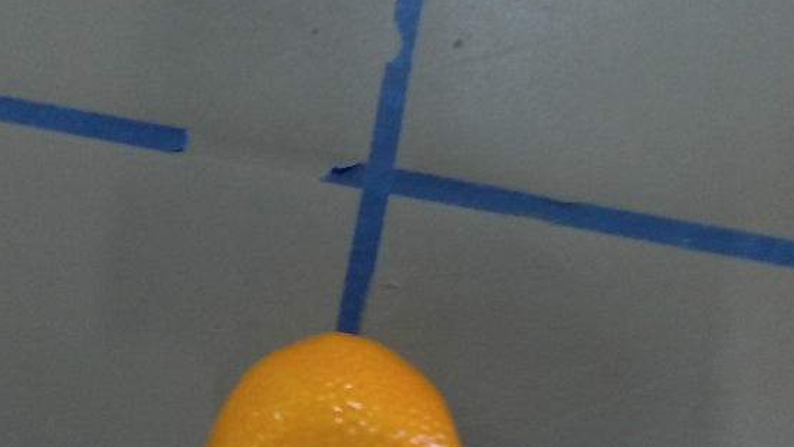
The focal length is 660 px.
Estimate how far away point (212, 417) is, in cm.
22.9
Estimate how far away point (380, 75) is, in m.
0.251
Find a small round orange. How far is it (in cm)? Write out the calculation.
Position in the image: (332, 416)
Endpoints: (216, 422), (452, 422)
Apparent size = 452 - 216 = 236 px
Actual size: about 6.7 cm
Distance from the camera = focal length * actual size / apparent size = 660 * 6.7 / 236 = 18.7 cm
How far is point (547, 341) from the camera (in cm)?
23.2
